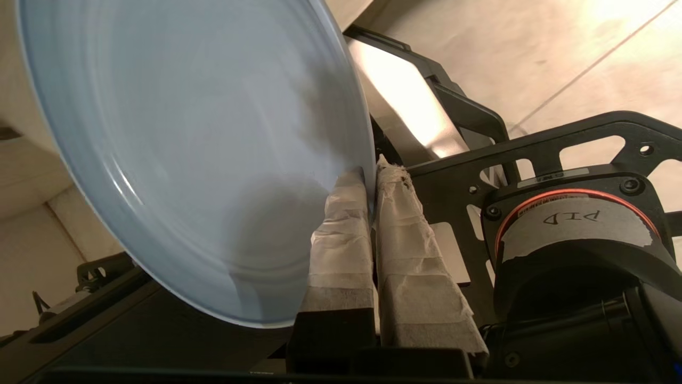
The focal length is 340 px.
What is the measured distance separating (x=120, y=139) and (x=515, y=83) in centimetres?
61.2

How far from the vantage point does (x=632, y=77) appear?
0.501 meters

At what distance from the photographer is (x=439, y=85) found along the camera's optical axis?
451 mm

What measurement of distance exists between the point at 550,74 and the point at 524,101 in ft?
0.198

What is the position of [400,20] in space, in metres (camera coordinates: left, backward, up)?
(-0.109, -0.640, 0.325)

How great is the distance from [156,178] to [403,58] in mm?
347

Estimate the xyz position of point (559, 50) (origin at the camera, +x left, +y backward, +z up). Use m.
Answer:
(-0.344, -0.535, 0.224)

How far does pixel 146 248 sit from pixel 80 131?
3.02 inches

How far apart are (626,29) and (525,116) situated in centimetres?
18.0

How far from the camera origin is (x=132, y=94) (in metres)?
0.191

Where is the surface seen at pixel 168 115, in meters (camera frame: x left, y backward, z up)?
(0.101, -0.197, 0.045)

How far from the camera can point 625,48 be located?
49.1 centimetres

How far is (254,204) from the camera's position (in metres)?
0.205

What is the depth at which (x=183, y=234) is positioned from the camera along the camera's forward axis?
217 mm

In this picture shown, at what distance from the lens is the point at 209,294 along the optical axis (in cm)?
20.7

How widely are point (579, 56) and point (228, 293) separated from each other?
60.4 cm

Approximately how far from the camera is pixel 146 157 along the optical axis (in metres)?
0.207

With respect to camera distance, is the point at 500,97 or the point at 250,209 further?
the point at 500,97

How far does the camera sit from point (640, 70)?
19.43 inches

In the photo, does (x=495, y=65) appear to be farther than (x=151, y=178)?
Yes

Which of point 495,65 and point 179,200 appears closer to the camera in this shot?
point 179,200
